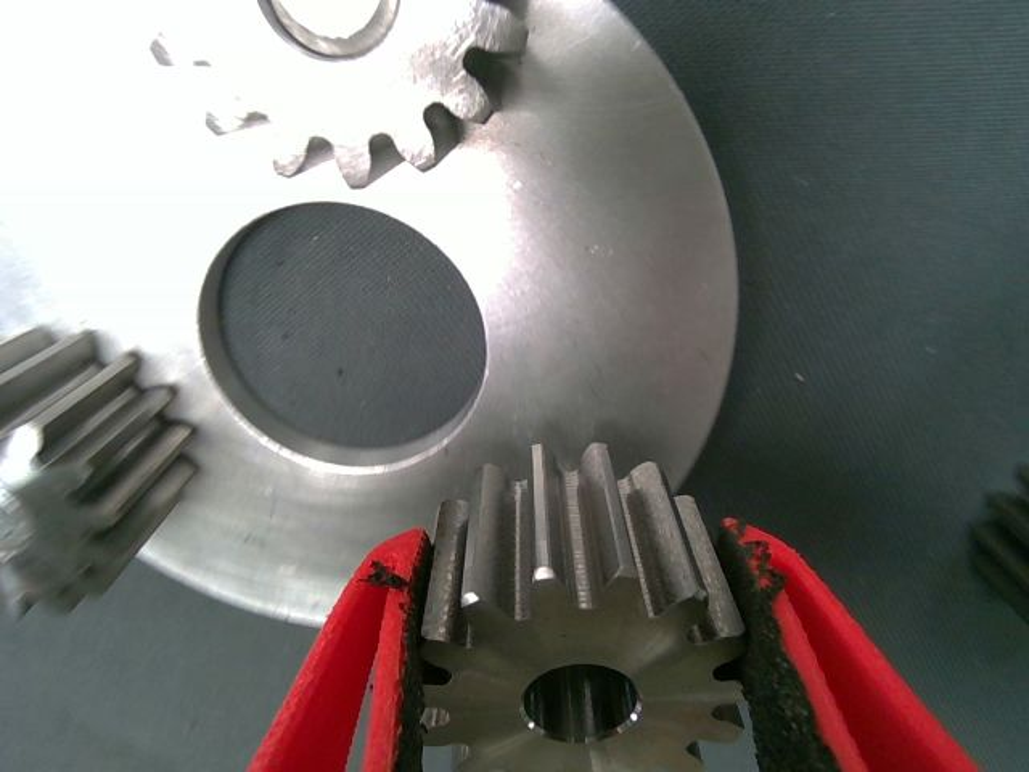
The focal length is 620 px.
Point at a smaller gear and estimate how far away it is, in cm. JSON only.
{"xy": [94, 470], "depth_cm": 9.3}
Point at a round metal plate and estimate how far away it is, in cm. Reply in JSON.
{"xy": [576, 213], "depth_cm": 9.9}
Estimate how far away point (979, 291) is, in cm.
11.3
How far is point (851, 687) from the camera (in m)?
0.067
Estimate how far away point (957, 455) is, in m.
0.128
